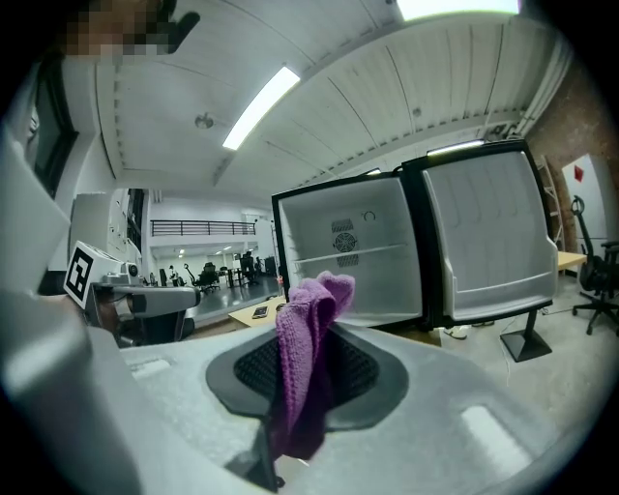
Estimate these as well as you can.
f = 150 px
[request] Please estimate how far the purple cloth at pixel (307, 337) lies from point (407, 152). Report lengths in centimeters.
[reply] ~346 cm
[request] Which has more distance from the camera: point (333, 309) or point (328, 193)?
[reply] Point (328, 193)
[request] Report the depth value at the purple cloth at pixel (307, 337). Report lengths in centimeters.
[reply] ~8 cm
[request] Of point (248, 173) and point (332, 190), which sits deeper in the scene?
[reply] Point (248, 173)
